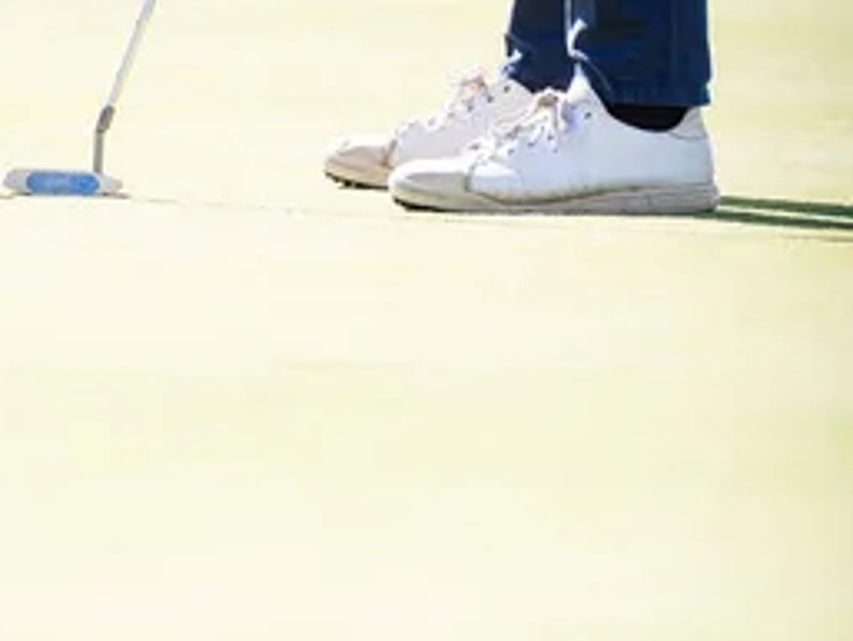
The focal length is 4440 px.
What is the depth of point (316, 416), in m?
3.180
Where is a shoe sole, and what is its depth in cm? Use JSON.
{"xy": [579, 204], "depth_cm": 401.9}
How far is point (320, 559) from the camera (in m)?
2.904
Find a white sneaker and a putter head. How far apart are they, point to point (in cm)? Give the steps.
White sneaker: at (569, 164), depth ≈ 399.5 cm
Putter head: at (61, 184), depth ≈ 402.1 cm
Offset across the image ≈ 45.8 cm
Depth offset = 402.1 - 399.5 = 2.6 cm
Straight-line distance = sqrt(offset across the image^2 + depth offset^2) = sqrt(45.8^2 + 2.6^2) = 45.9 cm
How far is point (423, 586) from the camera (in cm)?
286.4
